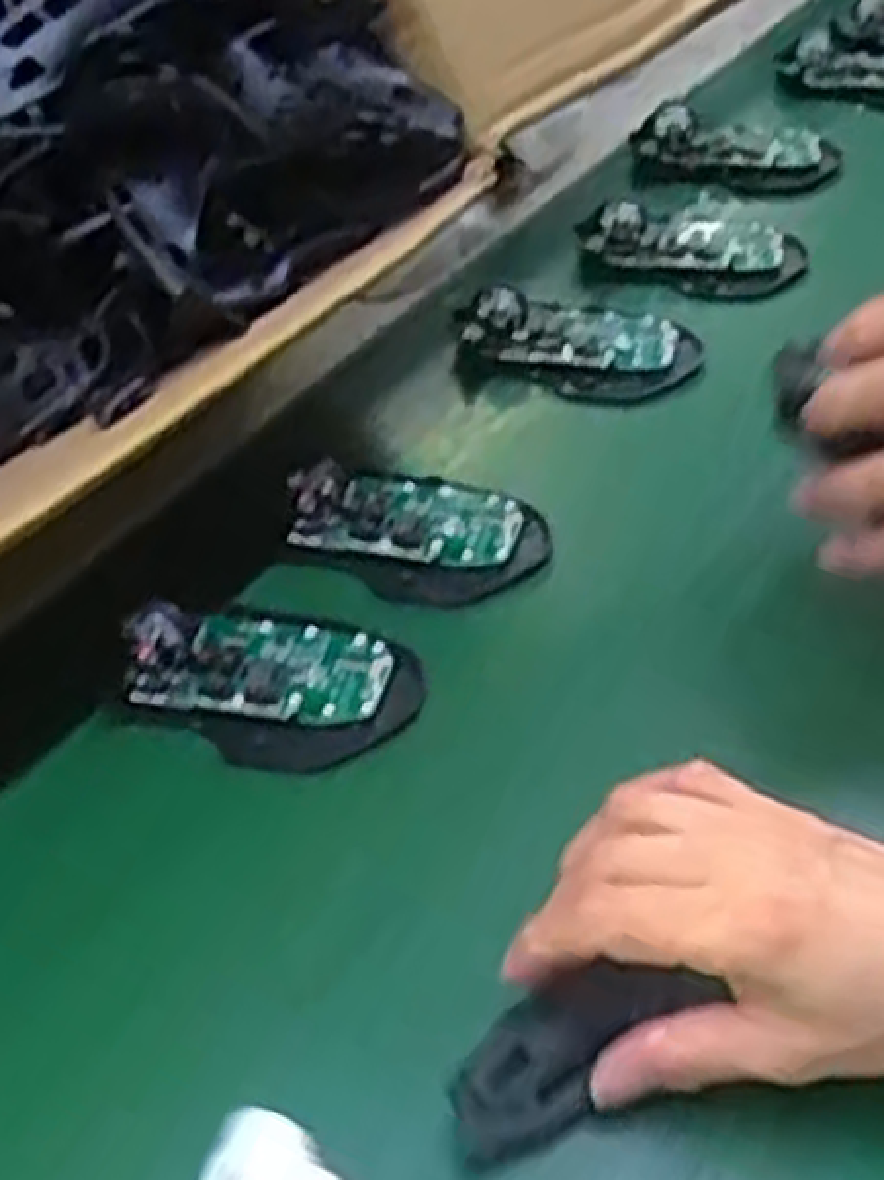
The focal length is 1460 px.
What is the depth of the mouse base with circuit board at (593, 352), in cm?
68.7
